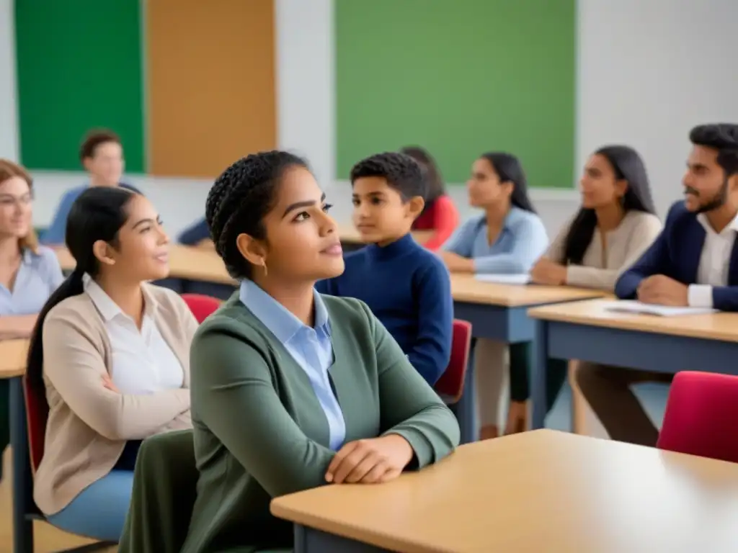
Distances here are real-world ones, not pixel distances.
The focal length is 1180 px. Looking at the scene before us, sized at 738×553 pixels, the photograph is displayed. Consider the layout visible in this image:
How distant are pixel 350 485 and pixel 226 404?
235 mm

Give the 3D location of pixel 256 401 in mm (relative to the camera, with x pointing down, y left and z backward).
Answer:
(193, 173, -1822)

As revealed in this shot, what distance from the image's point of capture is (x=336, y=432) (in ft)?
6.42

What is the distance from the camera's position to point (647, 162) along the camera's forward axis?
236 inches

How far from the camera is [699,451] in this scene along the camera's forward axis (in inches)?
85.3

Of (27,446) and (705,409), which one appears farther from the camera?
(27,446)

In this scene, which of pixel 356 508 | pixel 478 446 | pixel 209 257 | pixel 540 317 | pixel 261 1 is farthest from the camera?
pixel 261 1

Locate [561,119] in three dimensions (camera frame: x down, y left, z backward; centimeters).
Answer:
(-84, -103, -631)

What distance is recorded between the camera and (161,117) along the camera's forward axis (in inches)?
333

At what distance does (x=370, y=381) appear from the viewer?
204 centimetres

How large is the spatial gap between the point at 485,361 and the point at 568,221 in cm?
67

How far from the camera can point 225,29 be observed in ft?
26.0

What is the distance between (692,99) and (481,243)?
1.41 meters

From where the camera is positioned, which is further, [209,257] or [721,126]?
[209,257]

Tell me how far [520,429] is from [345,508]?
122 inches

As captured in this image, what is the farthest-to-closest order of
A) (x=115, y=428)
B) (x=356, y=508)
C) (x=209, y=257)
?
(x=209, y=257) → (x=115, y=428) → (x=356, y=508)

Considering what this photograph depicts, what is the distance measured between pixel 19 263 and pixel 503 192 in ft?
7.23

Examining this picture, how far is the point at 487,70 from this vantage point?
6.56 meters

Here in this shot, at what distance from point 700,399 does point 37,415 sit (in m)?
1.48

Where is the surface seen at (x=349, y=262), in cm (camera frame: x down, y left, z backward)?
(-4, 6, -361)

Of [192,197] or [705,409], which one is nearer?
[705,409]

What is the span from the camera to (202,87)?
8.12m

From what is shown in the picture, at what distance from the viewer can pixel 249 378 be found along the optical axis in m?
1.84
